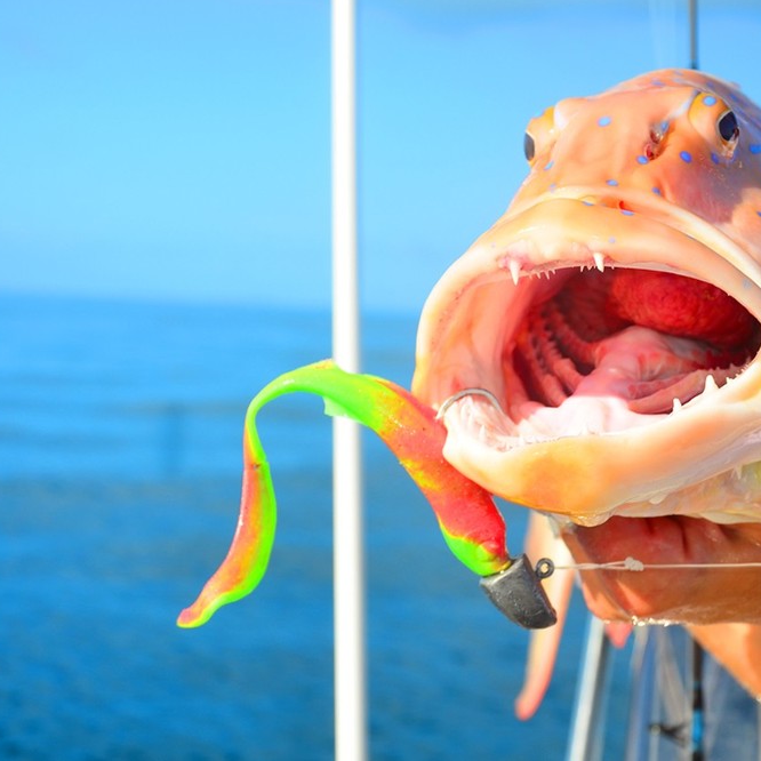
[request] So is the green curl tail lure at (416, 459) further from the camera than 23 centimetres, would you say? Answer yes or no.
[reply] yes
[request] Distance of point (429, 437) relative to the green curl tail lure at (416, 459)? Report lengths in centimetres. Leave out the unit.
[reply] 1.0
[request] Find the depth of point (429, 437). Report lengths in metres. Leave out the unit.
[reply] 0.571
